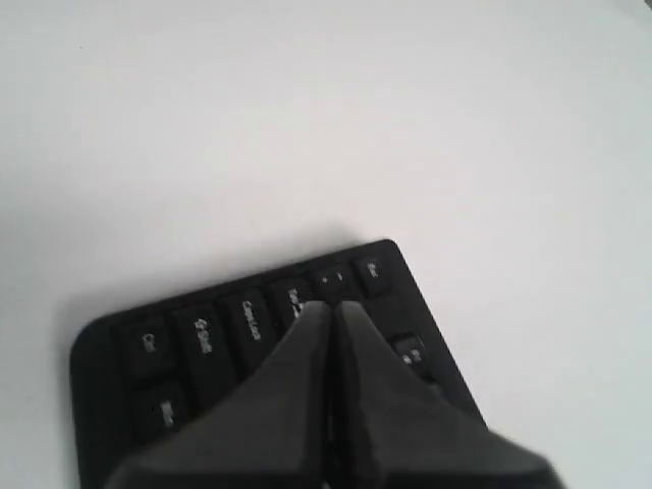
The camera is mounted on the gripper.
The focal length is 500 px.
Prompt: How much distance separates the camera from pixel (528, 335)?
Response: Roughly 25.5 centimetres

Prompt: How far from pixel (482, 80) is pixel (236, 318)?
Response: Roughly 24.0 centimetres

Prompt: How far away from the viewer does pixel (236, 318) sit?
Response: Roughly 19.5 centimetres

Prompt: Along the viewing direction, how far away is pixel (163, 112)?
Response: Roughly 25.3 centimetres

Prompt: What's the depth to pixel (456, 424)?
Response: Roughly 6.6 centimetres

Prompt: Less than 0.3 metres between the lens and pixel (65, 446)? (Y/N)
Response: Y

